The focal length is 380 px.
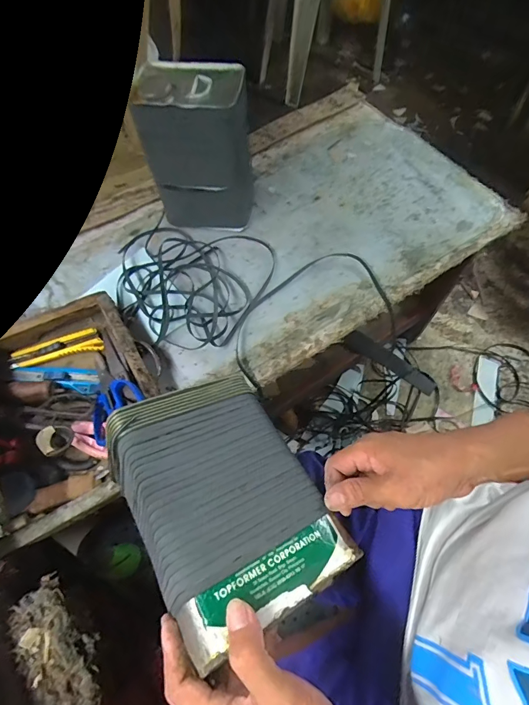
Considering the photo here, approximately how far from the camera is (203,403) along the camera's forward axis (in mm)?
401

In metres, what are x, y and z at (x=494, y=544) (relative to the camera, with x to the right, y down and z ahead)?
(0.194, 0.162, 0.318)

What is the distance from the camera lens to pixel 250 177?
2.117 feet

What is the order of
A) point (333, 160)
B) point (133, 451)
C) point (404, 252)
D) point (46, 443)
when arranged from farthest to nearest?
point (333, 160) → point (404, 252) → point (46, 443) → point (133, 451)

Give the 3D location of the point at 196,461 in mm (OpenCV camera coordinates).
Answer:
(-63, 102, 353)

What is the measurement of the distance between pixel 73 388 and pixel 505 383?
1.096 metres

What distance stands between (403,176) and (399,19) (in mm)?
1327

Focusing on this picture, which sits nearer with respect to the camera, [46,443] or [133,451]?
[133,451]

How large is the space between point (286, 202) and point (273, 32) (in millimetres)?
1229

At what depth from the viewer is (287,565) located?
31.0 cm

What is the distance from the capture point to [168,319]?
0.619 meters

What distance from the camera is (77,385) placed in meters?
0.559

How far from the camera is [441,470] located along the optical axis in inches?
12.83

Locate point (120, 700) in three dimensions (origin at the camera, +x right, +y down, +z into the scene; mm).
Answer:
(-231, 559, 608)

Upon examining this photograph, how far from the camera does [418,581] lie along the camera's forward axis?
1.312ft

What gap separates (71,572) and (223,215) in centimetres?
74.2

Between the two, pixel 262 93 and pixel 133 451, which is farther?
pixel 262 93

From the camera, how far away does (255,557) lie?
0.307 m

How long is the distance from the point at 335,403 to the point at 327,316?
0.469 m

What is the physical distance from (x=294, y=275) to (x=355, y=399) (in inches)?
19.80

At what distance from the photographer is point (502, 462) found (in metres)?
0.330

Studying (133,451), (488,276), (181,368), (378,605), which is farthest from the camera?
(488,276)

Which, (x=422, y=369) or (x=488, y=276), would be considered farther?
(x=488, y=276)
